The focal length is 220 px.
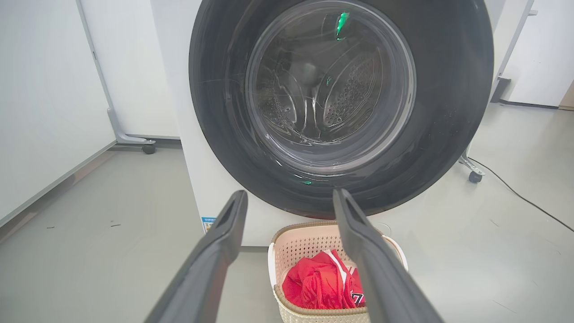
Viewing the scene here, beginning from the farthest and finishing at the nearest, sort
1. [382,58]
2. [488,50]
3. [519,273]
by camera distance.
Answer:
[519,273], [382,58], [488,50]

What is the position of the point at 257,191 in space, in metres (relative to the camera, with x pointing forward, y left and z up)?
(0.458, 0.062, -0.073)

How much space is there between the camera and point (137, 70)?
80.7 cm

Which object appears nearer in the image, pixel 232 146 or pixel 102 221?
pixel 232 146

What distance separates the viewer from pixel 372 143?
439 mm

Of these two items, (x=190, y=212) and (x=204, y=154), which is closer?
(x=204, y=154)

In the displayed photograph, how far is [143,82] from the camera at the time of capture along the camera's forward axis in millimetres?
831

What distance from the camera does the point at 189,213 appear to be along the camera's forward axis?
2.353 feet

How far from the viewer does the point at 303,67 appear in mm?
407

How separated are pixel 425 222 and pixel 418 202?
303 mm

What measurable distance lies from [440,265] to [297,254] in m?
0.40

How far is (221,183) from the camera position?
0.49 metres

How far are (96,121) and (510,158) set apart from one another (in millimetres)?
2069

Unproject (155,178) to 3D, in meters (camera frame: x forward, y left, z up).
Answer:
(0.882, 0.532, -0.089)

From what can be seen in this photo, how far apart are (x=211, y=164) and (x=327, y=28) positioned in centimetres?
34.0

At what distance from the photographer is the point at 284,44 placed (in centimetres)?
37.8

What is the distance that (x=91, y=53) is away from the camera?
2.489 feet
